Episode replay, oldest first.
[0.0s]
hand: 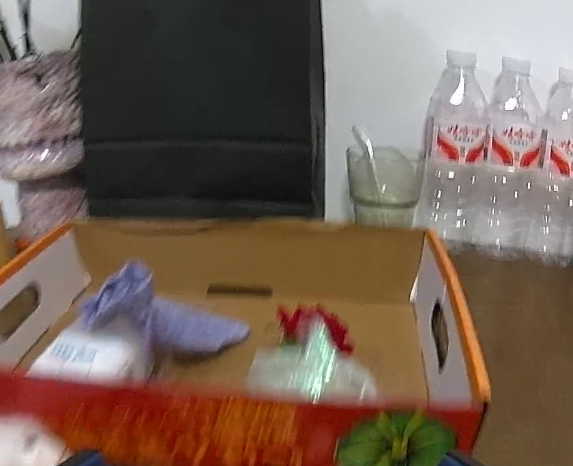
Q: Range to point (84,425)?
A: Approximately 24.1 centimeters
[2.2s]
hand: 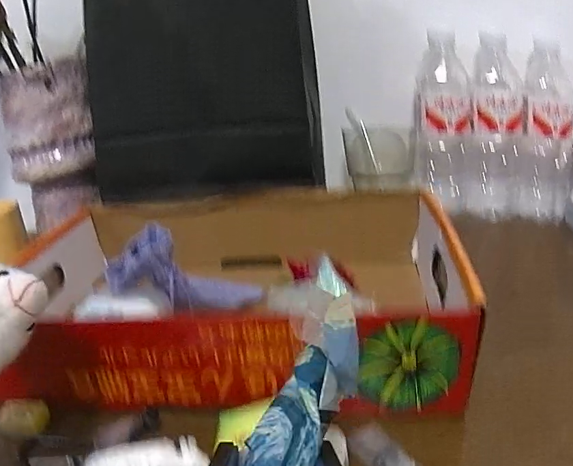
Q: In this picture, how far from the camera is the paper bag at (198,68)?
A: Approximately 52.5 centimeters
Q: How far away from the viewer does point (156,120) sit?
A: Approximately 54.9 centimeters
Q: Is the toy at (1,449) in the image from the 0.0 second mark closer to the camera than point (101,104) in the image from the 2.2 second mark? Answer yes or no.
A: Yes
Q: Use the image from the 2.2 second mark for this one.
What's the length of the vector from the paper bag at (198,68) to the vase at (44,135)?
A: Approximately 20.8 centimeters
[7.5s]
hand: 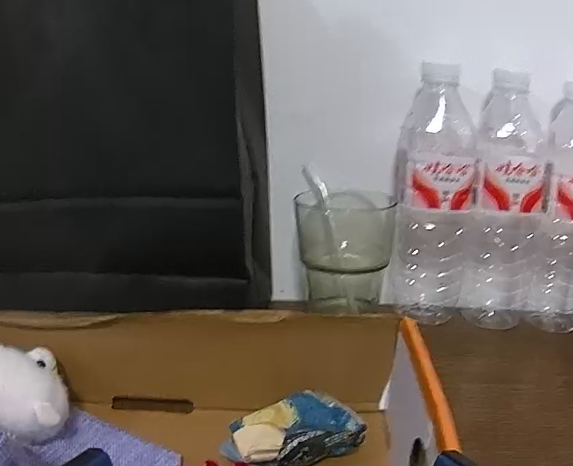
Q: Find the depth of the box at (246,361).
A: Approximately 30.6 centimeters
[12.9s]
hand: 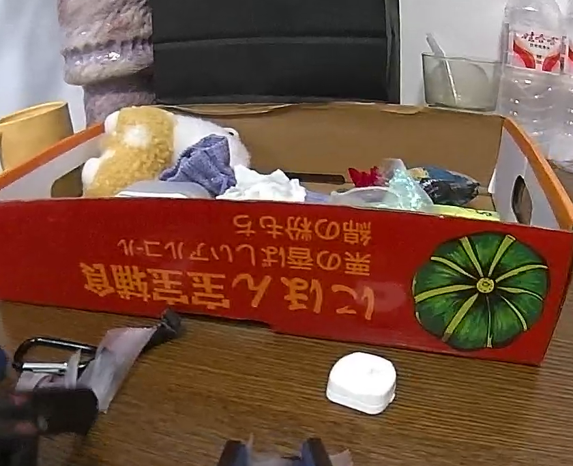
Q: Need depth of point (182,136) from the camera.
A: Approximately 38.9 centimeters
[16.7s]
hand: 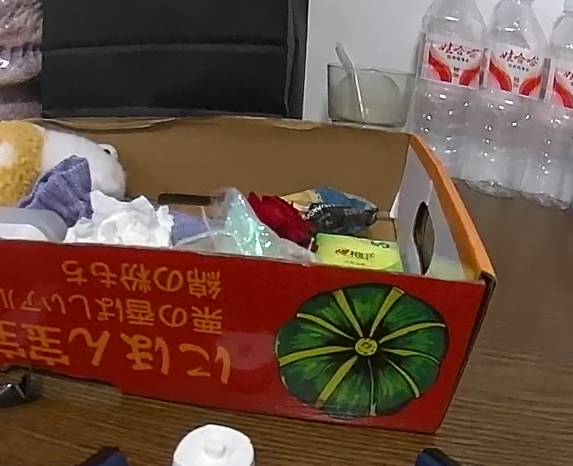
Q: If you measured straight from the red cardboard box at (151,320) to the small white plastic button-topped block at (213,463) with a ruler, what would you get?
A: Approximately 5.5 centimeters
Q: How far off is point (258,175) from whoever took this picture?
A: Approximately 38.7 centimeters
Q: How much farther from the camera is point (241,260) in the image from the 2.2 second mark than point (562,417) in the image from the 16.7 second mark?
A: 29.2 centimeters
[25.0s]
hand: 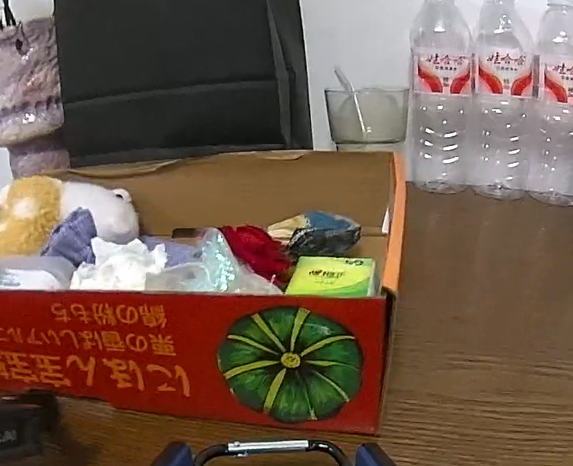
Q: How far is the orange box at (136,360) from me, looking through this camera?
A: Approximately 21.4 centimeters
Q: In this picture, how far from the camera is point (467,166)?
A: Approximately 51.1 centimeters
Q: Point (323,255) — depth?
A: Approximately 36.1 centimeters
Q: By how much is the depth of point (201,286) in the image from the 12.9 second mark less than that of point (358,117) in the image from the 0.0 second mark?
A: 33.9 centimeters
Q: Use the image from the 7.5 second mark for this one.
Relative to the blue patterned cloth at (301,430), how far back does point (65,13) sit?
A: Approximately 8.5 centimeters
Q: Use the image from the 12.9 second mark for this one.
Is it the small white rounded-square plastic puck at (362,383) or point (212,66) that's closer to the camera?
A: The small white rounded-square plastic puck at (362,383)
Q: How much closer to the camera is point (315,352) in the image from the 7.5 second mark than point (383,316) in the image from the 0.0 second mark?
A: 11.9 centimeters
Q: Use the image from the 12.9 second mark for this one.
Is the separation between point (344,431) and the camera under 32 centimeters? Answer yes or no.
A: Yes
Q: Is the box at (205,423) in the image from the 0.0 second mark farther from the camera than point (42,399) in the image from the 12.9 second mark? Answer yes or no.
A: Yes
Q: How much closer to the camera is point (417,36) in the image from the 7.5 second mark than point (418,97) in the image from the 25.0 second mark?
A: 7.1 centimeters
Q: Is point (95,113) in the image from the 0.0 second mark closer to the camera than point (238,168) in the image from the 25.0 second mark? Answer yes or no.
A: No
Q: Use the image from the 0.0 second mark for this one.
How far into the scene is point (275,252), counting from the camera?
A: Approximately 43.9 centimeters
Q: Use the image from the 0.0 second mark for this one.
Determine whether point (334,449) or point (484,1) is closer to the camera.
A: Point (334,449)
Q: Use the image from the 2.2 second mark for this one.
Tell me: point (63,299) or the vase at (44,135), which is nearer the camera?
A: Point (63,299)
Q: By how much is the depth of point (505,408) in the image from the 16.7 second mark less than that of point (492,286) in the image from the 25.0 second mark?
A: 12.6 centimeters
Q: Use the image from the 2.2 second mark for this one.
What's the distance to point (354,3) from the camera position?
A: Approximately 57.3 centimeters
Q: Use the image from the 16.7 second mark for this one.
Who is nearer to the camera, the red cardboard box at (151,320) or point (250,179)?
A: The red cardboard box at (151,320)
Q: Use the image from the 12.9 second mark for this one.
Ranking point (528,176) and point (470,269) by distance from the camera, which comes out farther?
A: Point (528,176)
